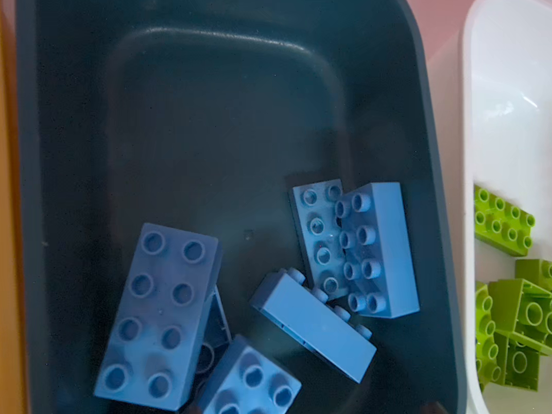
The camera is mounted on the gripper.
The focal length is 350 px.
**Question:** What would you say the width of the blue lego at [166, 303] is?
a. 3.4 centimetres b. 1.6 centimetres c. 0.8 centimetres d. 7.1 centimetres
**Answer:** a.

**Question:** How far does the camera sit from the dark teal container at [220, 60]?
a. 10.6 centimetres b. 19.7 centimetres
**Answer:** b.

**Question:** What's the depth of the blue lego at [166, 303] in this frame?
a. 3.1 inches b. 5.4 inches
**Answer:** b.

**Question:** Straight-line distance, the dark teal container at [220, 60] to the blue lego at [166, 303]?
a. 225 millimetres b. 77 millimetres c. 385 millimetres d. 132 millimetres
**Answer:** d.

